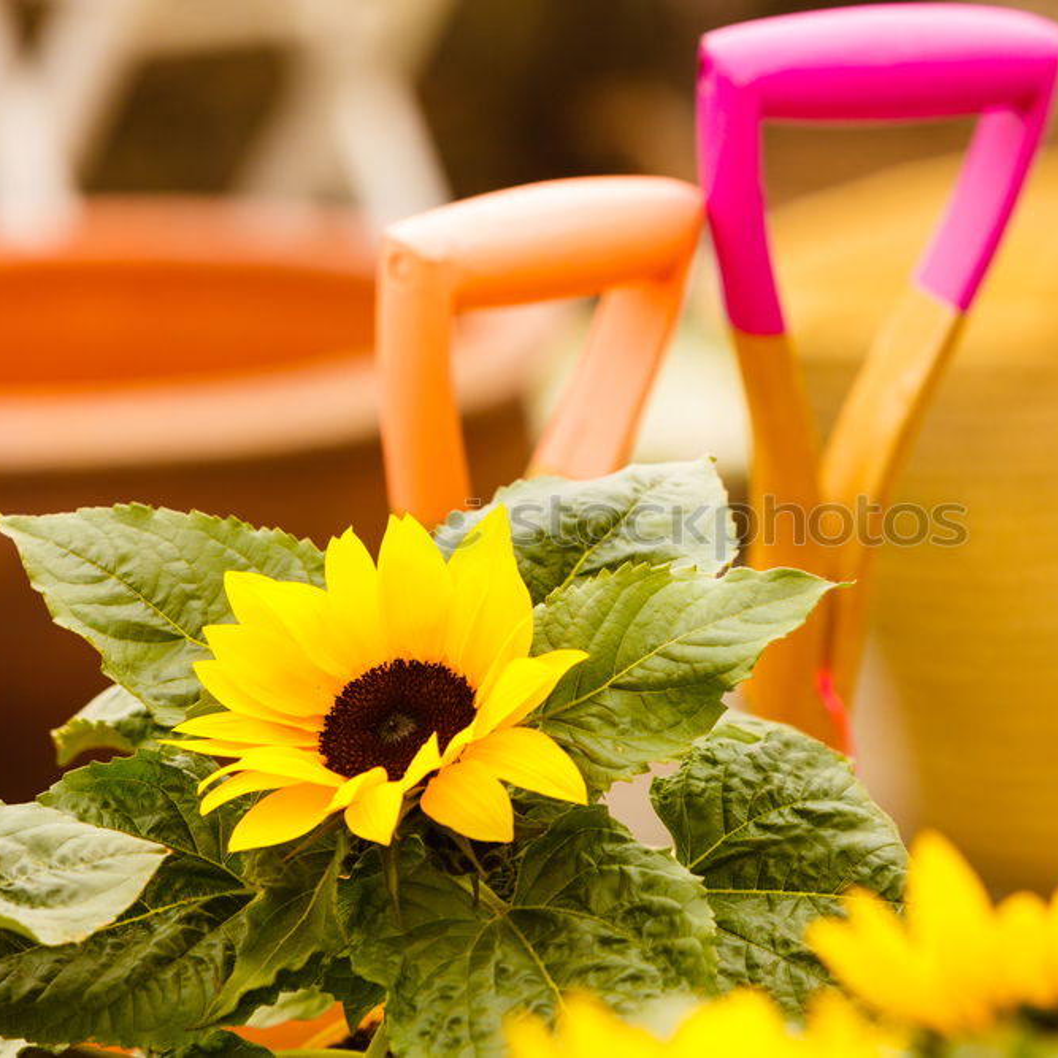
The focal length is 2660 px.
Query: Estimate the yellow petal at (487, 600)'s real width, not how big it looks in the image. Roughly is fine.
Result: 24 millimetres
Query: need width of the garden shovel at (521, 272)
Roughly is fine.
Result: 113 millimetres
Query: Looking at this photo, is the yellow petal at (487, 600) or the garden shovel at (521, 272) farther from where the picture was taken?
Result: the garden shovel
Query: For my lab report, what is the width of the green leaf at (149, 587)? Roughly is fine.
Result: 68 millimetres
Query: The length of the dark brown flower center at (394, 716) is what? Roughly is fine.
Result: 50 millimetres
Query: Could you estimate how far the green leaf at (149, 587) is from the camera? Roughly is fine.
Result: 872 millimetres
